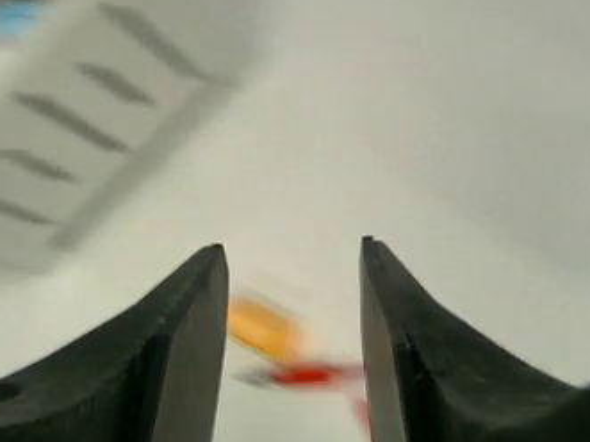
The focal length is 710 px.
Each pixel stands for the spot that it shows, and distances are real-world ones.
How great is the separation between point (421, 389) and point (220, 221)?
0.336 meters

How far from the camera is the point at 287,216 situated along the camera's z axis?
1.286ft

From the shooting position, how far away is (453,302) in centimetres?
34.5

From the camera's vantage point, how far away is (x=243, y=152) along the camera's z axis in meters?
0.414

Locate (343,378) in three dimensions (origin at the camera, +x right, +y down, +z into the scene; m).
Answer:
(0.024, 0.078, 0.356)

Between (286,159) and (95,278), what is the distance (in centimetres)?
13.7

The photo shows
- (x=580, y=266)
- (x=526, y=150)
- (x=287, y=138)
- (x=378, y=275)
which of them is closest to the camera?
(x=378, y=275)

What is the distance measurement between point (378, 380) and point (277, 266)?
272 millimetres

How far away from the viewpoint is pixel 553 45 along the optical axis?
1.174ft

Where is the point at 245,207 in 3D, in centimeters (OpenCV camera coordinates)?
(-2.8, -0.8, 40.4)

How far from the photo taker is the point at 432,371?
8.2cm

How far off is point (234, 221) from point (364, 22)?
0.456 ft

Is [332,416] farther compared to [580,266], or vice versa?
[332,416]

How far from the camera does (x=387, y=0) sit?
1.324 feet

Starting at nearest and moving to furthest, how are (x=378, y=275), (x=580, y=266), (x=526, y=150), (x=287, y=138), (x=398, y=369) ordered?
1. (x=398, y=369)
2. (x=378, y=275)
3. (x=580, y=266)
4. (x=526, y=150)
5. (x=287, y=138)

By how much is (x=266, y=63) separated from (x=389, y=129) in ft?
0.306

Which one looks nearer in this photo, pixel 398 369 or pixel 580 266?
pixel 398 369

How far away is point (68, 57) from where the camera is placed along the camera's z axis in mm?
354

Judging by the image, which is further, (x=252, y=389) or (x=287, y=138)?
(x=287, y=138)

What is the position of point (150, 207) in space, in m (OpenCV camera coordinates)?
(-0.087, -0.009, 0.429)

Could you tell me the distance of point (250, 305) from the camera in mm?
386

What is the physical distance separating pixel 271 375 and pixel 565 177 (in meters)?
0.178

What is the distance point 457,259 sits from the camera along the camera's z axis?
34.9 centimetres
